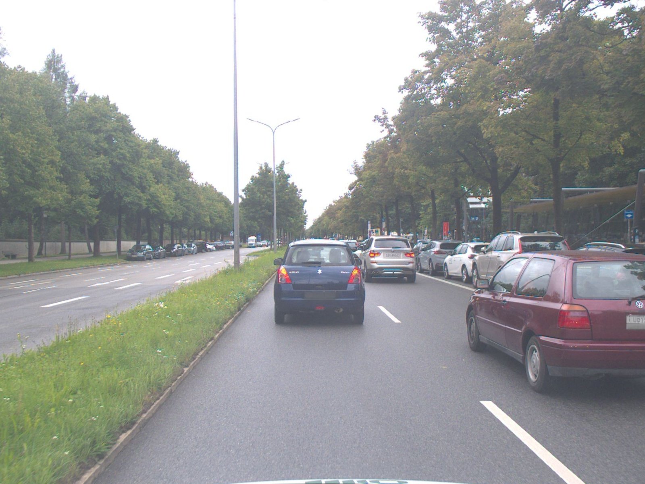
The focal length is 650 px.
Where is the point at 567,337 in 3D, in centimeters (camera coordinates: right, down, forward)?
(225, 84, 597)

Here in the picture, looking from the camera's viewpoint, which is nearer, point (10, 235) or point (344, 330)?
point (344, 330)

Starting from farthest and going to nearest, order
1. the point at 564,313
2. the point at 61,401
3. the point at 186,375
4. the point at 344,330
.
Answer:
the point at 344,330
the point at 186,375
the point at 564,313
the point at 61,401

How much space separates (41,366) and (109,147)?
5479cm

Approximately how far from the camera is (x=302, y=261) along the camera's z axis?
454 inches

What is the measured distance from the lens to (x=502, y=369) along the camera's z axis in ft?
26.0

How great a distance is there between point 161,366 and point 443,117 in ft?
71.8

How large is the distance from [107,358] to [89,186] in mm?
49922

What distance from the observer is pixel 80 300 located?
704 inches

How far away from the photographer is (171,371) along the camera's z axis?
661cm

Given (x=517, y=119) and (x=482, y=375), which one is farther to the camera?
(x=517, y=119)

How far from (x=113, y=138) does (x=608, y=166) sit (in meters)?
42.7

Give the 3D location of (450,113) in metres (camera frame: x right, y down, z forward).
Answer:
(5.24, -5.04, 26.67)

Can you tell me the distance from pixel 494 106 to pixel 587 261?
19.8 m

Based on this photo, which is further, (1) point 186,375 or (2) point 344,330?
(2) point 344,330

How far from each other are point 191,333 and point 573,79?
11319 millimetres

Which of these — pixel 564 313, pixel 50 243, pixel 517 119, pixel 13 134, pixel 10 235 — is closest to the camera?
pixel 564 313

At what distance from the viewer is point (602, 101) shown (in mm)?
17513

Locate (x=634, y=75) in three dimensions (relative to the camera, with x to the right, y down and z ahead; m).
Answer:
(6.57, -3.34, 13.70)

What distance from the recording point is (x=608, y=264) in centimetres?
608

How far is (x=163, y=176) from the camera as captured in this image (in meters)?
76.9

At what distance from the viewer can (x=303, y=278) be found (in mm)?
11099

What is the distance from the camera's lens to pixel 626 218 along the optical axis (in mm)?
31025
